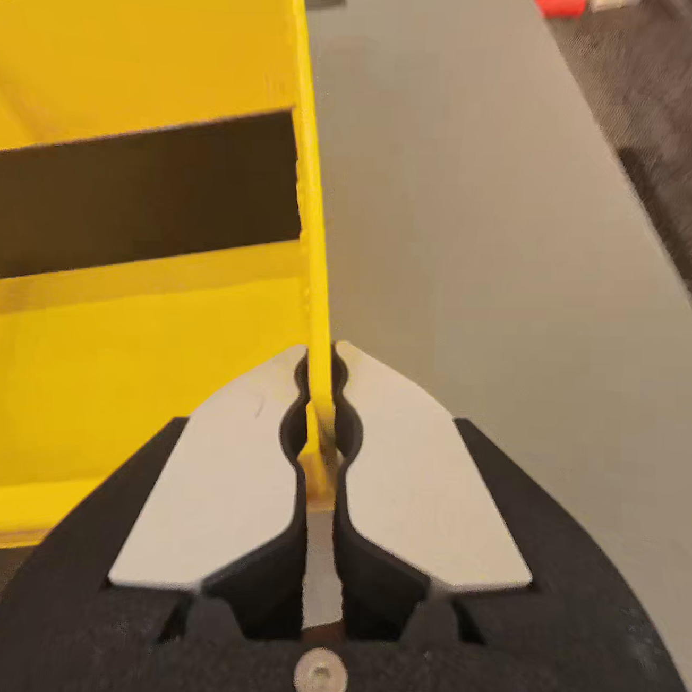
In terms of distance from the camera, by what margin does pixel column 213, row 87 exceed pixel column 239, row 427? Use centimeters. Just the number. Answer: 19.8
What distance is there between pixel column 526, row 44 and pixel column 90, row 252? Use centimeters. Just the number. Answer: 31.3
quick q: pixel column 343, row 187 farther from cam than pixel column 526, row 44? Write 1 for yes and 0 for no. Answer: 0
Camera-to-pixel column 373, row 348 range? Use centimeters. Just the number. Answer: 21.2
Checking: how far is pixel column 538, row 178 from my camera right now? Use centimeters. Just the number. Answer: 25.7
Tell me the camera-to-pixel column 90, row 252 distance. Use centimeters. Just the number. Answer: 23.0
